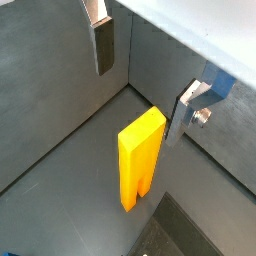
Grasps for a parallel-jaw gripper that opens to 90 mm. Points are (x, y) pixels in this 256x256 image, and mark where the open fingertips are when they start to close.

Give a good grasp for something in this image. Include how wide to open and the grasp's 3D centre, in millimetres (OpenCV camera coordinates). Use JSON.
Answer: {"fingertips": [[123, 127], [160, 171]], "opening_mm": 63, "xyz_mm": [19, 17, 189]}

